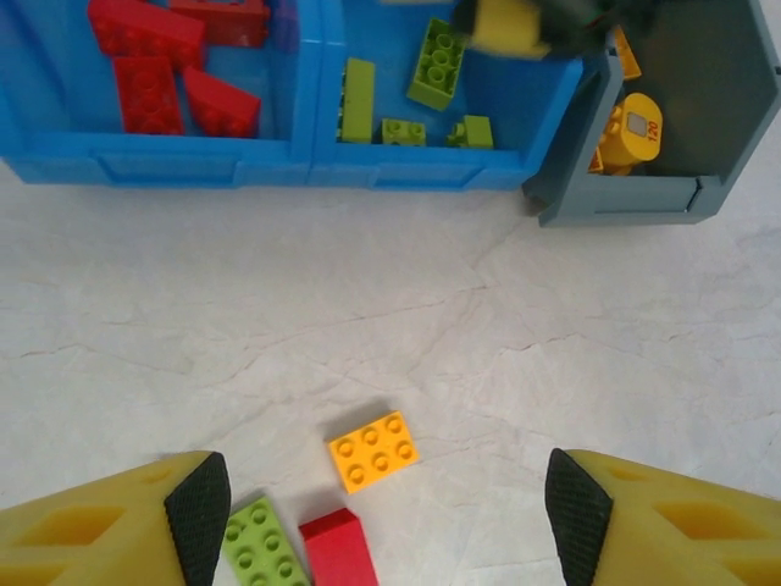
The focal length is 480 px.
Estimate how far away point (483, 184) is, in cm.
34.3
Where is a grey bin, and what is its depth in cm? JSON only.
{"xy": [622, 202], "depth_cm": 34.1}
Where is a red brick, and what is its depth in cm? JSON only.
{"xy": [336, 549], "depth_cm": 25.2}
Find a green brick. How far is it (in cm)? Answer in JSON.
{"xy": [262, 543], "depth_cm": 26.0}
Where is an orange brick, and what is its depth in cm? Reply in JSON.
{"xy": [374, 451], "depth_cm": 28.2}
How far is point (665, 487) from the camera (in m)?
0.07
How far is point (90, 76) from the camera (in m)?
0.30
